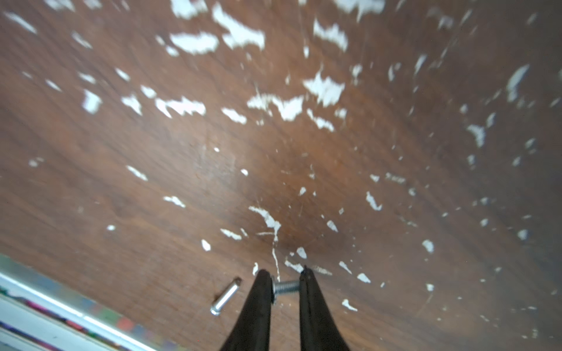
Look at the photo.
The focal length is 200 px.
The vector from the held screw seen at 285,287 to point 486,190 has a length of 4 in.
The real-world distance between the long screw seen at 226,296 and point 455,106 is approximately 6 in.
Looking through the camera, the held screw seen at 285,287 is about 4 in away.
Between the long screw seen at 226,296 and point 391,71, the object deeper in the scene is the long screw seen at 226,296.
